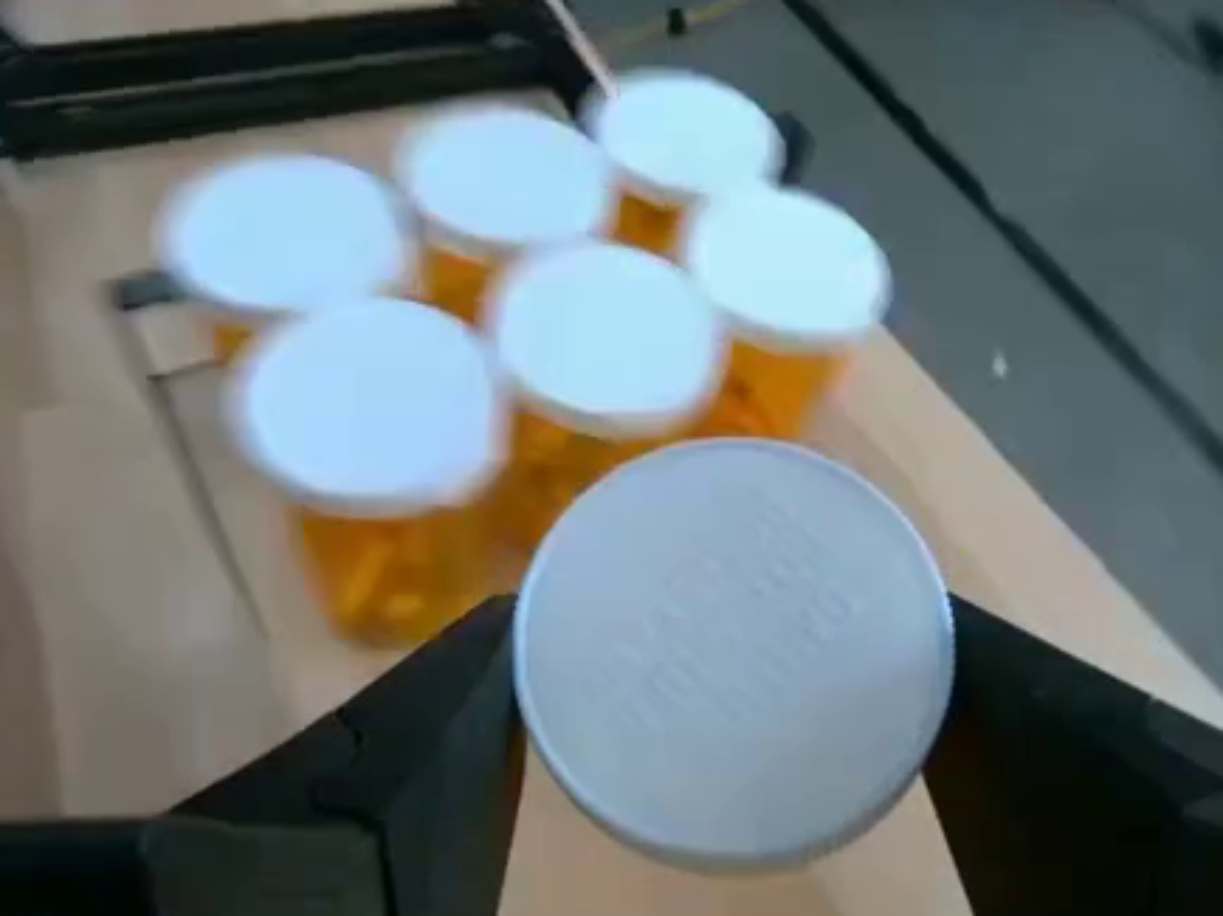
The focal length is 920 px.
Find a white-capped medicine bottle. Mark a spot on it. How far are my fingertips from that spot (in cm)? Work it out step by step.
Where the fingertips would meet: pixel (727, 627), depth: about 10.9 cm
White-capped medicine bottle: pixel (734, 649), depth: about 9.4 cm
Forward = object depth - fingertip depth = 9.4 - 10.9 = -1.5 cm
Right of the fingertips: about -0.1 cm
Down from the fingertips: about 0.0 cm
Straight-line distance = sqrt(forward^2 + right^2 + down^2) = sqrt((-1.5)^2 + (-0.1)^2 + 0.0^2) = 1.5 cm
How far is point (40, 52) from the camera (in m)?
0.491
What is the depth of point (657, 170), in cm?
20.4
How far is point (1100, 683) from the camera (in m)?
0.079
